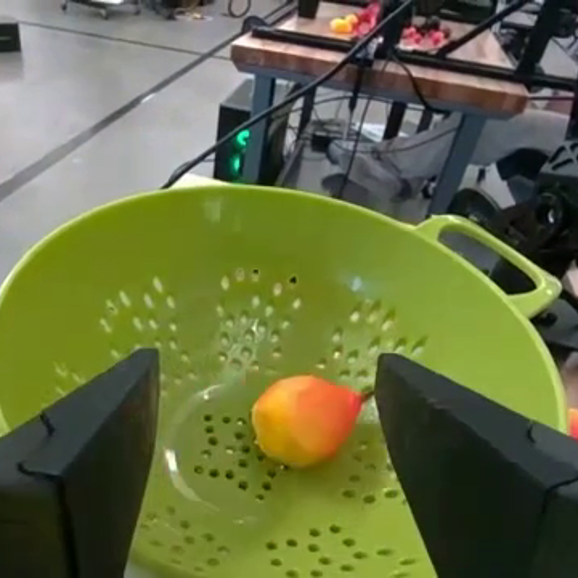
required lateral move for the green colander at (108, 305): left
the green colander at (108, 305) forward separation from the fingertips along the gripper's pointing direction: 7.4 cm
